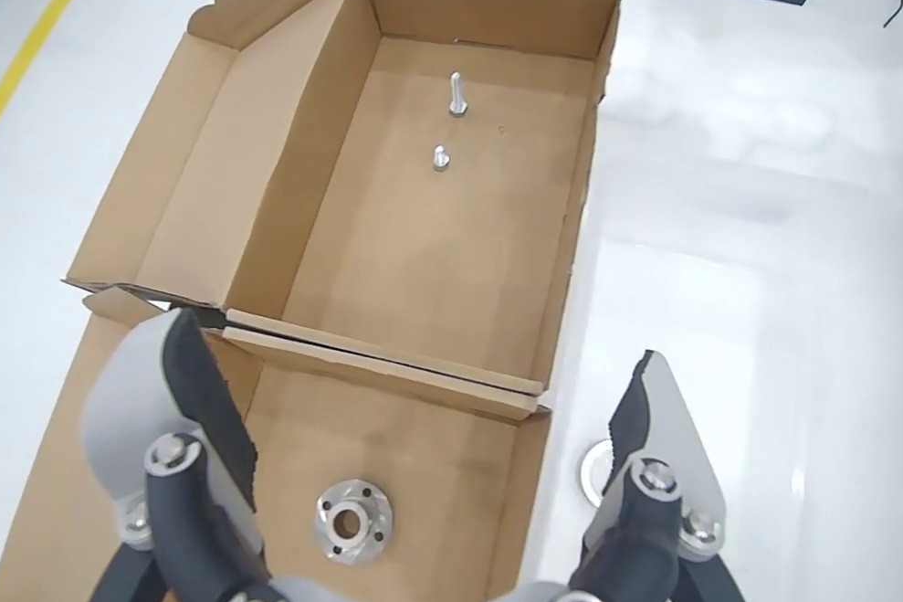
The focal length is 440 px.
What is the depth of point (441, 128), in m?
0.38
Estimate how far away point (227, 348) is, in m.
0.31
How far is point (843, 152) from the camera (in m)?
0.34
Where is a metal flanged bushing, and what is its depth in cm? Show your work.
Pixel: (351, 520)
Edges: (353, 479), (353, 564)
Apparent size = 564 - 479 = 85 px
Real size: about 5.6 cm
Distance from the camera = focal length * real size / apparent size = 440 * 5.6 / 85 = 29.0 cm
